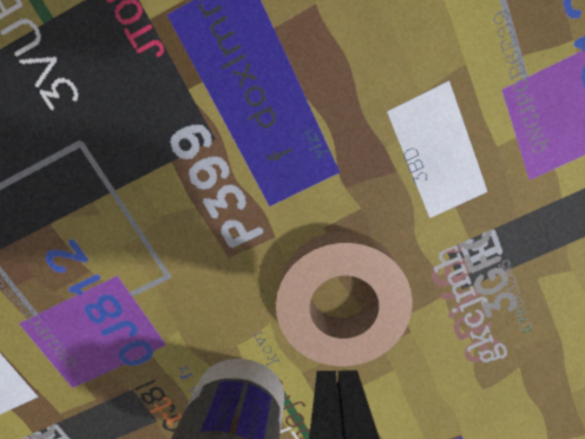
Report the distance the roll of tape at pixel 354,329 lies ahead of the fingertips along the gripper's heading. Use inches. 2.2 inches
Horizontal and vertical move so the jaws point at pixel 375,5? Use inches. 0.8 inches to the right, then 4.9 inches up
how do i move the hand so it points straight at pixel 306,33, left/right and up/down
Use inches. 0.3 inches to the left, then 4.5 inches up
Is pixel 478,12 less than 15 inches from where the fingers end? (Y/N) Y
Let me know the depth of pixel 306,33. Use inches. 5.4 inches
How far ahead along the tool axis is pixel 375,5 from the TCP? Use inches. 2.8 inches
